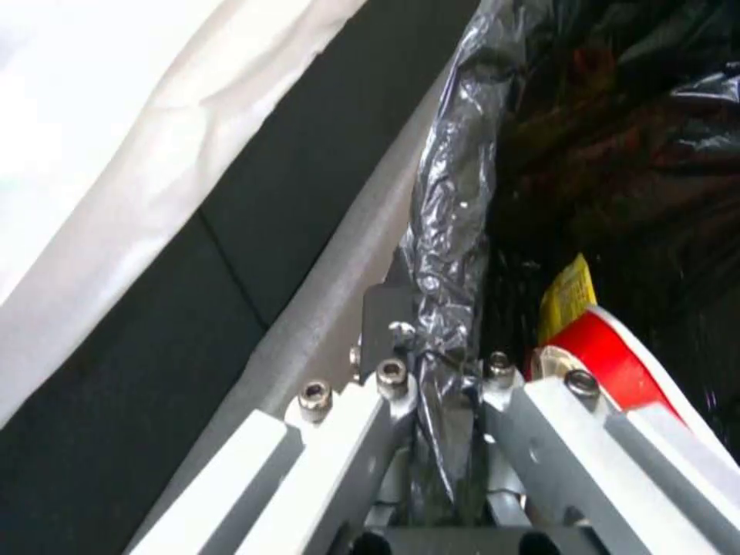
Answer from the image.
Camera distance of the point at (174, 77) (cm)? 17.7
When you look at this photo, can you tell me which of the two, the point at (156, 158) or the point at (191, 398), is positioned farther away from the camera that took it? point at (191, 398)
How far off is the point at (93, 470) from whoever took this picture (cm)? 23.8
